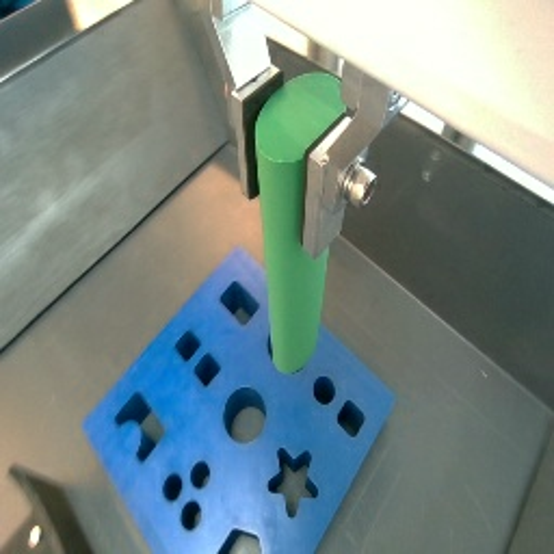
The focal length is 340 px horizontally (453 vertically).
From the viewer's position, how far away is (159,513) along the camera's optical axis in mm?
307

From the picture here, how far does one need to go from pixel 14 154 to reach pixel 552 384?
669mm

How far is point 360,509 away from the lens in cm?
34.4

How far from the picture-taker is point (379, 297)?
448mm

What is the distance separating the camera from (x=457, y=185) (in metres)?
0.36

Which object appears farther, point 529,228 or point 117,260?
point 117,260

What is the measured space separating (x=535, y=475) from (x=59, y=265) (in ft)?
1.99

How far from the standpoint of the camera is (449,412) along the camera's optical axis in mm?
381

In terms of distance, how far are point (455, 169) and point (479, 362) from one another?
179 mm

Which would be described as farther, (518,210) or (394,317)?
(394,317)

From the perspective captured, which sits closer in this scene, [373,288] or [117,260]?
[373,288]

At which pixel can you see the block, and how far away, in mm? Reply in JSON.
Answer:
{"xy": [163, 368], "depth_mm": 366}

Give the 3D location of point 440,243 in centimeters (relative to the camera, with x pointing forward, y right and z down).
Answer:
(39.6, 20.0, -2.9)

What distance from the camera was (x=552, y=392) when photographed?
14.46 inches

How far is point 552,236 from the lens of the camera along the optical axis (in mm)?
312

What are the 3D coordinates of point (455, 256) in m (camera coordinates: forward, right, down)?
(0.388, 0.214, -0.018)

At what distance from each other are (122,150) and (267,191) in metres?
0.44

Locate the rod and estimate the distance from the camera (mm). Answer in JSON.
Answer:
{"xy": [293, 282], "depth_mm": 163}

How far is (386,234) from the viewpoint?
1.451ft
